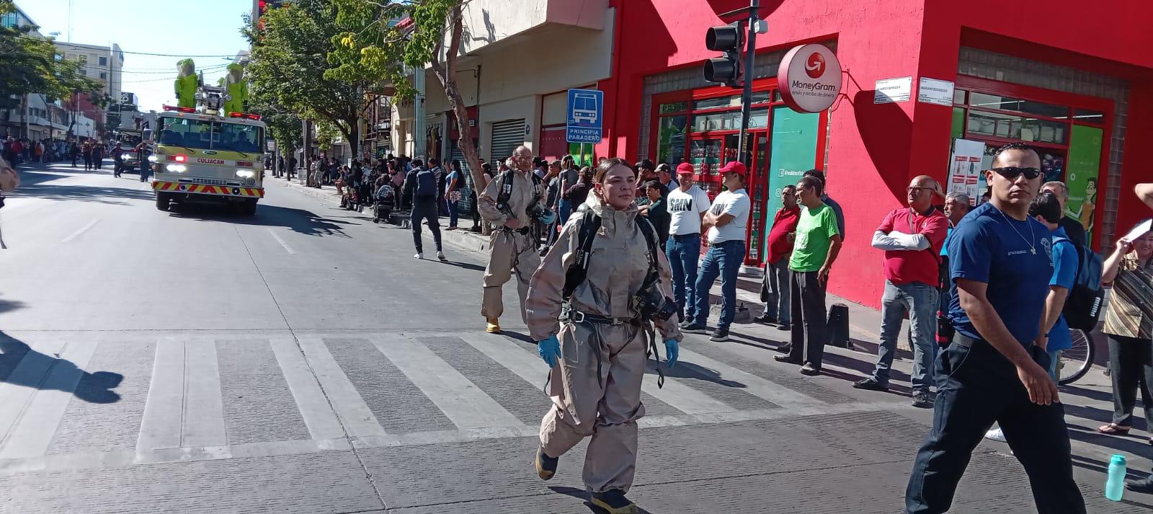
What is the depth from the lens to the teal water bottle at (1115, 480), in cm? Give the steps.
Edge pixels: (1118, 453), (1113, 501)
Physical size parallel to the image plane ≈ 25.8 cm
Apparent size = sqrt((1118 - 1113)^2 + (501 - 453)^2) = 48 px
Focal length ≈ 830 px
Distance from the camera = focal length * physical size / apparent size = 830 * 25.8 / 48 = 446.1 cm
